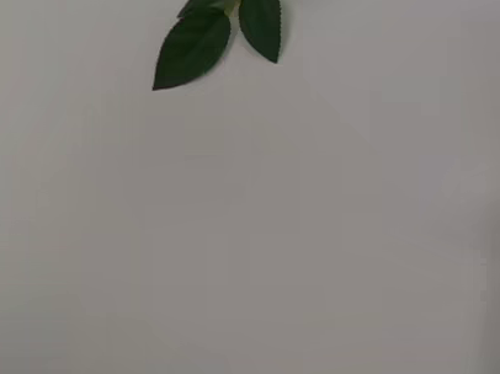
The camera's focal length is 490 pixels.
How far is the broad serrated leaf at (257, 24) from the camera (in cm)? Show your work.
Actual size ≈ 2.9 cm
Endpoints: (240, 24), (280, 24)
Apparent size = 280 − 240 = 40 px
Depth = focal length × actual size ÷ apparent size = 490 × 2.9 ÷ 40 = 35.5 cm
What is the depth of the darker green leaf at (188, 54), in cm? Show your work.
Actual size ≈ 6.3 cm
Endpoints: (173, 86), (212, 8)
Apparent size = √((212 − 173)² + (86 − 8)²) = 87 px
Depth = focal length × actual size ÷ apparent size = 490 × 6.3 ÷ 87 = 35.5 cm
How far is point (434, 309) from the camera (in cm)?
27.7
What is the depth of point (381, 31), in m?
0.31
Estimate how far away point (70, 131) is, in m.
0.41
